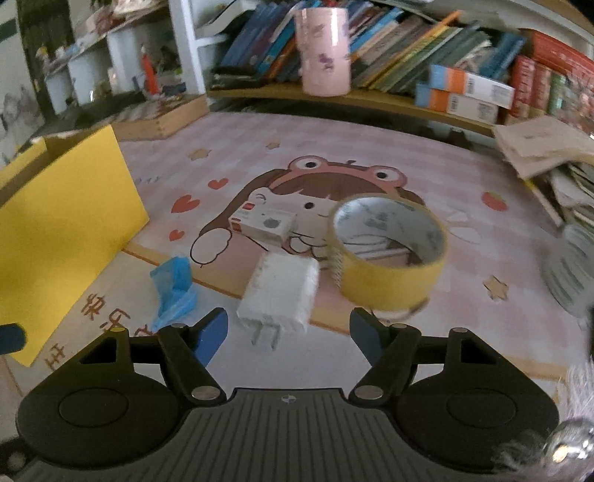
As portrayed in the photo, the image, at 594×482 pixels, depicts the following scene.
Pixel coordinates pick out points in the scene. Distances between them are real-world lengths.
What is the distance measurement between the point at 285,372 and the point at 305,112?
0.500 m

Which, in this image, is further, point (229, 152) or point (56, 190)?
point (229, 152)

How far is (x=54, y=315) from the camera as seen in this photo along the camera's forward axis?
0.598ft

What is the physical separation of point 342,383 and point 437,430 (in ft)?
0.395

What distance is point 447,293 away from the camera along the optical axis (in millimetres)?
186

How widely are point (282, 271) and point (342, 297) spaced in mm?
49

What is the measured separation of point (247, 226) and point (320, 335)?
11.3 centimetres

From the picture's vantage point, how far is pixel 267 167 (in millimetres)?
334

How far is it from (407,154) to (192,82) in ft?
1.550

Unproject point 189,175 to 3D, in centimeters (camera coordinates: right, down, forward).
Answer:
(-12.7, -9.2, 34.0)

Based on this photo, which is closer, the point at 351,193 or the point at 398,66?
the point at 351,193

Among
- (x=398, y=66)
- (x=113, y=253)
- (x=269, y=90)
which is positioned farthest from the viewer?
(x=269, y=90)

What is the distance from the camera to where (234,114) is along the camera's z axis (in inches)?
20.03

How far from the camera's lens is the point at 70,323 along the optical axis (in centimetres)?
19.0

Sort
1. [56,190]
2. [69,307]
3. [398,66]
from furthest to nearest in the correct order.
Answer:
[398,66] > [69,307] > [56,190]

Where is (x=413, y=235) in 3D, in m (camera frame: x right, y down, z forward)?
(0.103, -0.009, 0.209)

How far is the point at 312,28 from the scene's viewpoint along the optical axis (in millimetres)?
344

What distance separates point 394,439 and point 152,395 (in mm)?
52

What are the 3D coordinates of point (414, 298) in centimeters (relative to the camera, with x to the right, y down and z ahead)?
(8.9, 3.6, 17.6)

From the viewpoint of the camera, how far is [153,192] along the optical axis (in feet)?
1.061

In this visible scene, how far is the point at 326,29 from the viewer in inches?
13.37

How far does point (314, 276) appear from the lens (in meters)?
0.182
